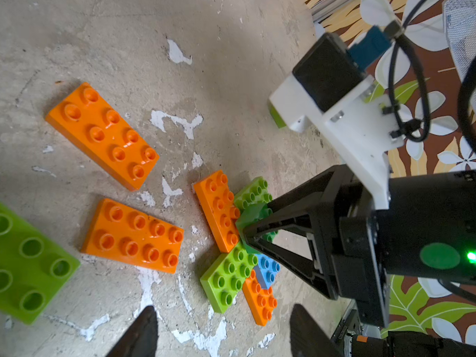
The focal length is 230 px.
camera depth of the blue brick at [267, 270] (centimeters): 24.7
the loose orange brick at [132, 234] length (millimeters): 64
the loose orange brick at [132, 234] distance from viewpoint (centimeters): 15.1
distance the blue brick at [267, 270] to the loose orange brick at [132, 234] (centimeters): 15.2
